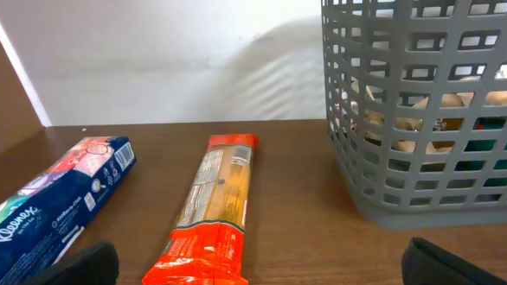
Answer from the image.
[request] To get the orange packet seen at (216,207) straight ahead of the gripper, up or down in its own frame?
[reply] Down
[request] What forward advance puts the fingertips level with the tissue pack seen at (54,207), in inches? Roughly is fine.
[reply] 7 inches
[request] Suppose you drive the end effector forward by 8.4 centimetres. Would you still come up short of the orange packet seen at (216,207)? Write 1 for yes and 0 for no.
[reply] 1
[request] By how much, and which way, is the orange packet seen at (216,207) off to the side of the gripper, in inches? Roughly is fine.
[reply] Left by 2 inches
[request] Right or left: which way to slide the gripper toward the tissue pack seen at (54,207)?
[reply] Left
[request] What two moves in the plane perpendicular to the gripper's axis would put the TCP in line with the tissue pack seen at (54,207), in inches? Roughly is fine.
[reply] Left by 9 inches, down by 5 inches
